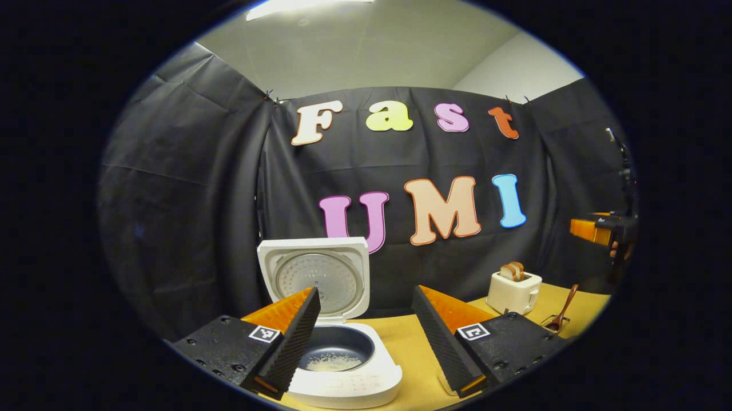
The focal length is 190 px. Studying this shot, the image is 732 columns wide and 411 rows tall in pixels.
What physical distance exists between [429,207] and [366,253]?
0.450m

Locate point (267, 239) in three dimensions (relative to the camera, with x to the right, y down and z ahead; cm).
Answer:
(-43.2, 16.6, 72.4)

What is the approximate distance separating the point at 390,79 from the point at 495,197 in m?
1.704

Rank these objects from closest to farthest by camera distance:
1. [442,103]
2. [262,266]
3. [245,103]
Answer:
[262,266] → [245,103] → [442,103]

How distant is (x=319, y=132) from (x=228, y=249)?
75.3cm

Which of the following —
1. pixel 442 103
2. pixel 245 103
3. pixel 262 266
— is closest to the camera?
pixel 262 266

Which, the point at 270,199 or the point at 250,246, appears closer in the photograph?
the point at 250,246

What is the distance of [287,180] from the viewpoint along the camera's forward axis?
0.795 metres

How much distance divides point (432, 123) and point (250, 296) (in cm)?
121.1

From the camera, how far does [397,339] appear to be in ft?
1.391

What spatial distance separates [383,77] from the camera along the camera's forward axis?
142.5 cm

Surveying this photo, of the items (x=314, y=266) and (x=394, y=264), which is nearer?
(x=314, y=266)

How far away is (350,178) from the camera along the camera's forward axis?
30.74 inches

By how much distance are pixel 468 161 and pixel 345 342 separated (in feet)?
2.927

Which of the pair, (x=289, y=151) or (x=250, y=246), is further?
(x=289, y=151)

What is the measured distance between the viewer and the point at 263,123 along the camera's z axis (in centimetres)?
80.0

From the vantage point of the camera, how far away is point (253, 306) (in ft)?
1.850

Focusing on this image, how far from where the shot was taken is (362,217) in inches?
29.76

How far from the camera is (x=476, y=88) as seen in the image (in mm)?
1168

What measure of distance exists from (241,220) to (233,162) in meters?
0.278

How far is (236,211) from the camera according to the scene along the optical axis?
2.006 ft

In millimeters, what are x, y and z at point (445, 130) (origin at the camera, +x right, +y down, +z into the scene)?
(389, -418, 746)

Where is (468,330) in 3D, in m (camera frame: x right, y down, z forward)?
(0.054, 0.073, 0.063)
